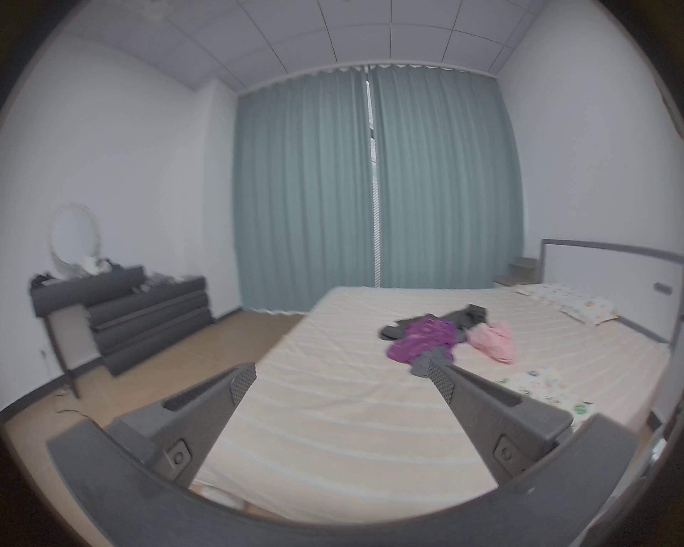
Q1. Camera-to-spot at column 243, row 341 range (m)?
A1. 1.49 m

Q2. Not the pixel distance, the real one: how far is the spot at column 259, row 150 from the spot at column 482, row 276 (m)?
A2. 2.81 m

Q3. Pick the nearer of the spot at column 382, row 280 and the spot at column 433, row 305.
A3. the spot at column 433, row 305

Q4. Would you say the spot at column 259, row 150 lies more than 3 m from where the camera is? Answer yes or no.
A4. no

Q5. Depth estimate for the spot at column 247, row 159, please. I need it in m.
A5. 1.82 m

